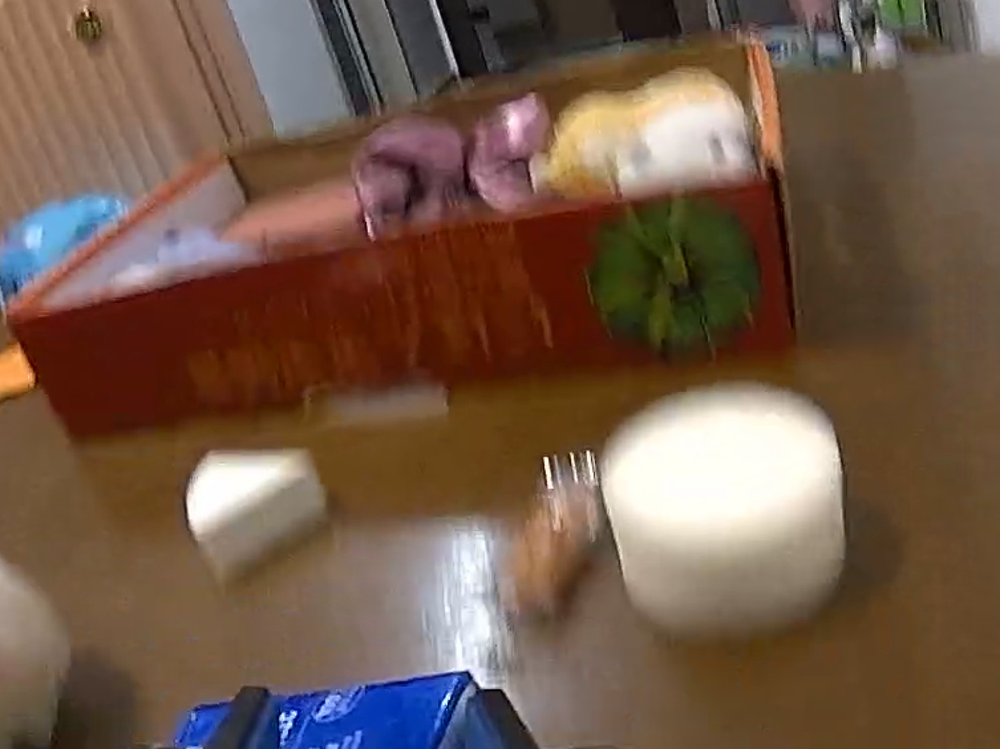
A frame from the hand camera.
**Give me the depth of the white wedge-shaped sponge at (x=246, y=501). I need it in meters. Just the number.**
0.309

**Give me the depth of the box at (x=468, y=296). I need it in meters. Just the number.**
0.333

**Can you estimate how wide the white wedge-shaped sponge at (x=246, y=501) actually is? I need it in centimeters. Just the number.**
4.4

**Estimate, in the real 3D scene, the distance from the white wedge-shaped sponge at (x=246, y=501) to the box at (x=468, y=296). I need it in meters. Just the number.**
0.103

